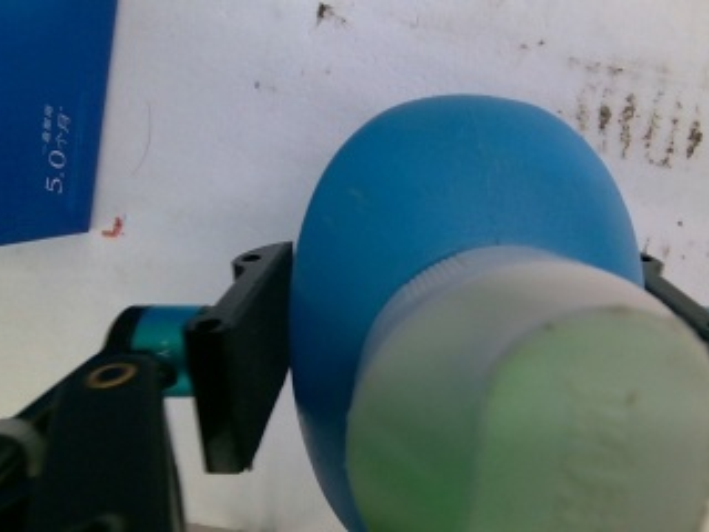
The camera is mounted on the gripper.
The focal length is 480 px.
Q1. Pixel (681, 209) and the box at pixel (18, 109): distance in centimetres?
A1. 27.6

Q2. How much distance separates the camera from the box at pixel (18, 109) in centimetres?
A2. 17.3

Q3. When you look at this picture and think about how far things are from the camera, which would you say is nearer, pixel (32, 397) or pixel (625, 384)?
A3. pixel (625, 384)

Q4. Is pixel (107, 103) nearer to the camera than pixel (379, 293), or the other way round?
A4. pixel (379, 293)

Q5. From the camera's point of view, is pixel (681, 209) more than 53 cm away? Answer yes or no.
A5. no

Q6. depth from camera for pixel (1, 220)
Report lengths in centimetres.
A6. 17.6

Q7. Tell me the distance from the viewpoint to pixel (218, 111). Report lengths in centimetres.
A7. 22.1

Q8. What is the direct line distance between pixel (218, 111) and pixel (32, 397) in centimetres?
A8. 16.6

